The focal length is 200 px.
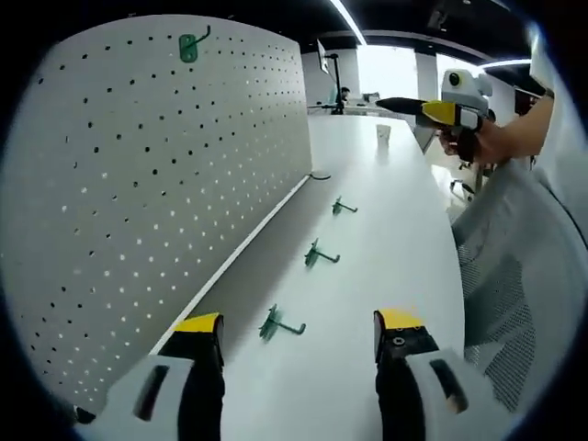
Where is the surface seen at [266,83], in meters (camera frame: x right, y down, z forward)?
(-0.052, -0.248, 0.272)

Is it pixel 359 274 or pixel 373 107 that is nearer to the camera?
pixel 359 274

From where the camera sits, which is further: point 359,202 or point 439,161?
point 439,161

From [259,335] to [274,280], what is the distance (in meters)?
0.087

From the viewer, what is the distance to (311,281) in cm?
25.2

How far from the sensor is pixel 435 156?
294.3cm

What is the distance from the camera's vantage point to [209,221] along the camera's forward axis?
9.58 inches

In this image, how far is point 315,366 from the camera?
161 mm

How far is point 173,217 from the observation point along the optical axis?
0.188m

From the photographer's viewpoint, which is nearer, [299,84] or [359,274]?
[359,274]

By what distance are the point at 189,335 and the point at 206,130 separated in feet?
0.726

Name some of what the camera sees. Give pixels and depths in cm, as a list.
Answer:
- white pegboard mounting plate (156, 184): 16.1 cm
- white table (386, 239): 29.5 cm
- small cup (383, 134): 73.0 cm

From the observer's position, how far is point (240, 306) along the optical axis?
0.229 meters

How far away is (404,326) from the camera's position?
0.080 metres

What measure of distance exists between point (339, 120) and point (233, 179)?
1.423 m

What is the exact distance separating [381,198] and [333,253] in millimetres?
194

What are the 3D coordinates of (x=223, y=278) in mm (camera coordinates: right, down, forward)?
(-109, 81, 268)

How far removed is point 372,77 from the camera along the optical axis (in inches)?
148.45
